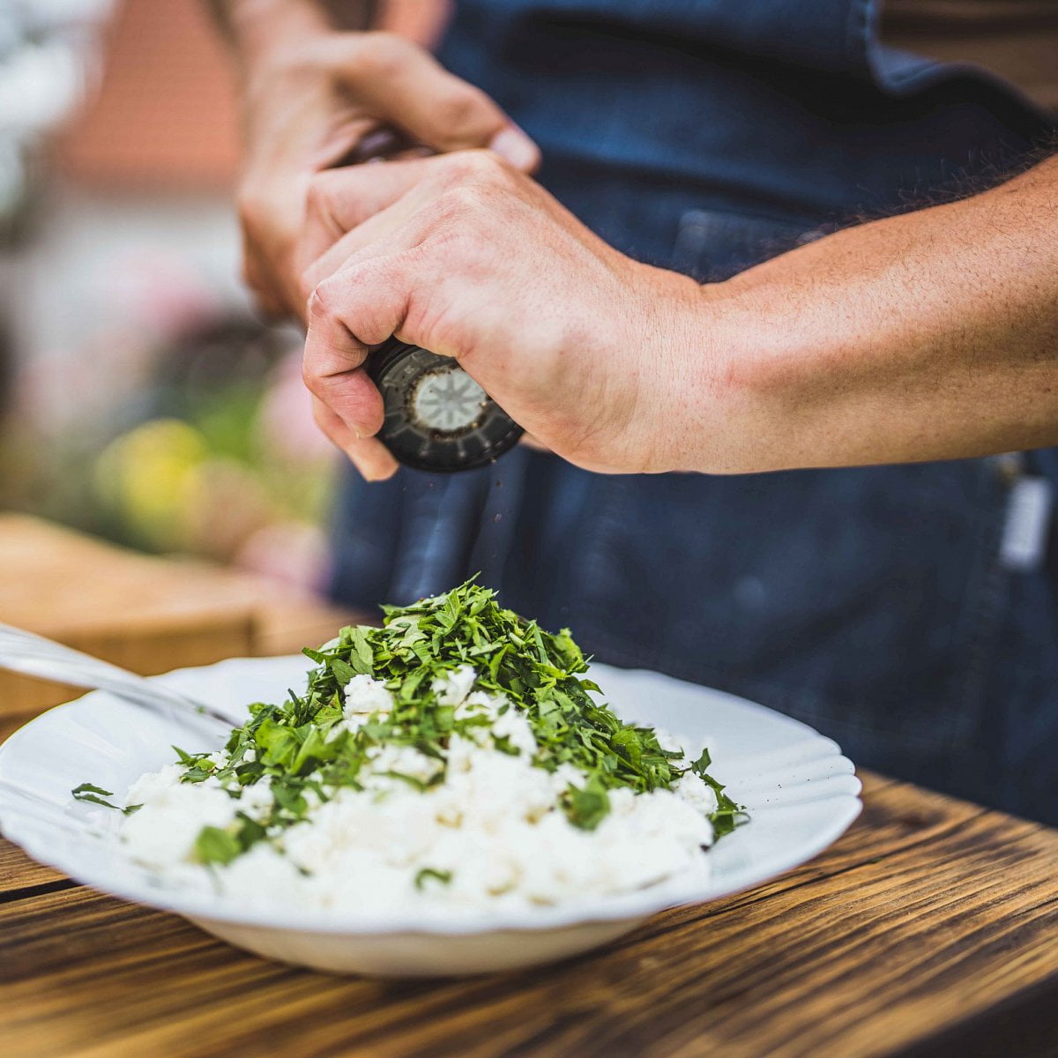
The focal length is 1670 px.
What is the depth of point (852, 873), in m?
0.58
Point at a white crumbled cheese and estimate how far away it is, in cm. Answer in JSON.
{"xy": [430, 826], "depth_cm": 47.0}
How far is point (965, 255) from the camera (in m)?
0.58
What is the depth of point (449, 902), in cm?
45.7
